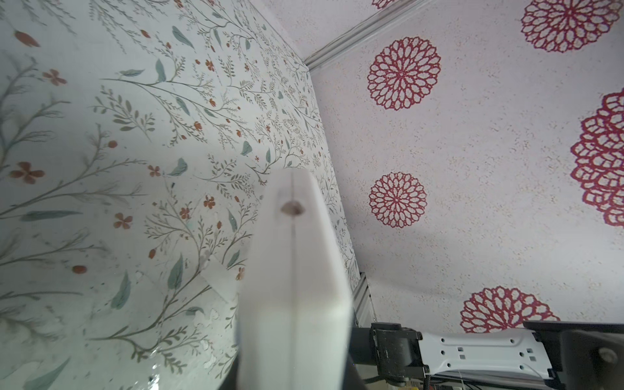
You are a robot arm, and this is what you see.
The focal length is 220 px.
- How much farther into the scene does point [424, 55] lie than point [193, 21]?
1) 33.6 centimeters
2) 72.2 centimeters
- 1
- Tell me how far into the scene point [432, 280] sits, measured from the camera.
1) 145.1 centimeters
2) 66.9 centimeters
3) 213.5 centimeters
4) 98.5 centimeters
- 2
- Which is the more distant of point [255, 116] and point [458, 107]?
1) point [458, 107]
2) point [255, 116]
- 1
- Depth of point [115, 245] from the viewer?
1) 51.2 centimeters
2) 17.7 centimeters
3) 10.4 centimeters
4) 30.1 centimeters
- 2
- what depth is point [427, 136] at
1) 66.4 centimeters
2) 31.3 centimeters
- 1
